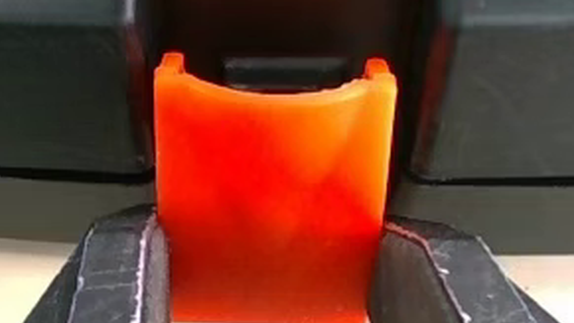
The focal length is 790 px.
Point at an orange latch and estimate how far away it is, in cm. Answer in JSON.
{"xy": [271, 180], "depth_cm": 9.4}
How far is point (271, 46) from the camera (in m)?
0.10
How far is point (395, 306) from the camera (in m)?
0.09
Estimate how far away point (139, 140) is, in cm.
10.9
